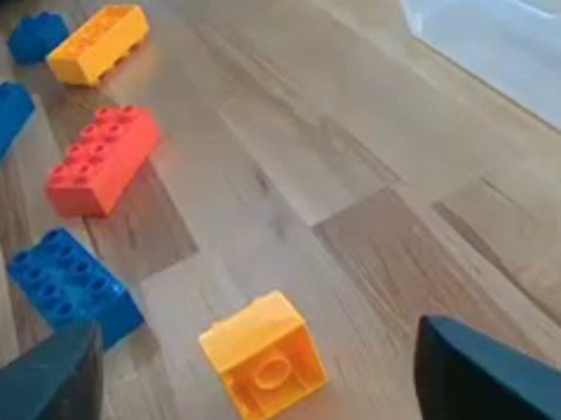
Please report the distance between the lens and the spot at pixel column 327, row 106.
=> approx. 0.395 m
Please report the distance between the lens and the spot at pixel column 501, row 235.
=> approx. 0.295 m
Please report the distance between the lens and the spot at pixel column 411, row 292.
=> approx. 0.285 m
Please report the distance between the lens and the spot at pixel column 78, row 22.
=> approx. 0.588 m
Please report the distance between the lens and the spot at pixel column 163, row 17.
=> approx. 0.542 m
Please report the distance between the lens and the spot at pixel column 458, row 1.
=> approx. 0.344 m
